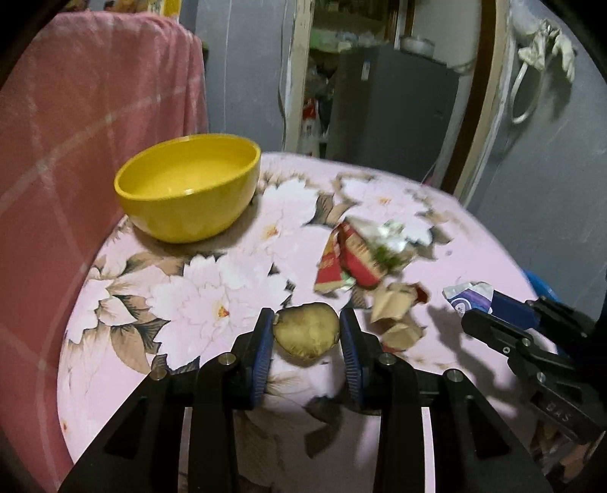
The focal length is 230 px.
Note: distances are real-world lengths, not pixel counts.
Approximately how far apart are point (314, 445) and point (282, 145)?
0.64m

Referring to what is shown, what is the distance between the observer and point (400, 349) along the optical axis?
0.428 ft

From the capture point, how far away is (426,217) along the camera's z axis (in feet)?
0.72

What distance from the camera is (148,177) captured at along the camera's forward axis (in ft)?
0.64

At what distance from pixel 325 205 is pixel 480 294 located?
158 mm

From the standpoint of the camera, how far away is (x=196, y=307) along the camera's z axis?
5.58 inches

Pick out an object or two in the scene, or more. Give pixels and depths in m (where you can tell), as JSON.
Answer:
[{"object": "brownish-yellow peel scrap", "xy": [307, 334], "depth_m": 0.105}, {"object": "pink checked cloth", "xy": [83, 126]}, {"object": "yellow bowl", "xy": [189, 185]}, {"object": "grey cabinet", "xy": [391, 105], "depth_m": 0.816}]

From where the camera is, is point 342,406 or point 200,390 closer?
point 200,390

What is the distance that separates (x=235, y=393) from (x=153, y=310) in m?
0.10

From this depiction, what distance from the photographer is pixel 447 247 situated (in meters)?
0.20

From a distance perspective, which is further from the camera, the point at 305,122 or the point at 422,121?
the point at 305,122

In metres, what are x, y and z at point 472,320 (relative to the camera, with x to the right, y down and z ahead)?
(0.105, 0.041, 0.114)

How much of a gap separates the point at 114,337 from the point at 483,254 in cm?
33.2

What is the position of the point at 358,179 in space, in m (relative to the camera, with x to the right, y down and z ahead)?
(0.061, -0.087, 0.249)

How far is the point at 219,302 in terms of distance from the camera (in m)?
0.15

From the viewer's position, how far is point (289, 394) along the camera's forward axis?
0.350ft

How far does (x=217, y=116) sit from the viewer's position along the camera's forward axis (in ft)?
1.60
